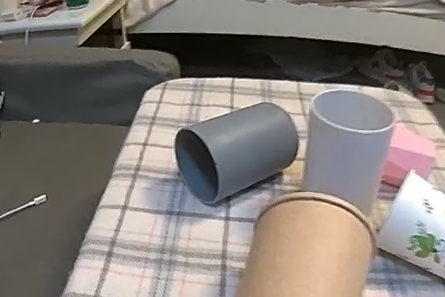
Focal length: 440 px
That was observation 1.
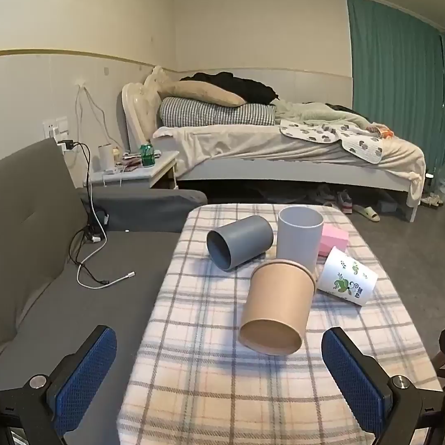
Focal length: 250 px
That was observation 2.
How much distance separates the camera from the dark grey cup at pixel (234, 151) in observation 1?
36.4 centimetres, roughly.

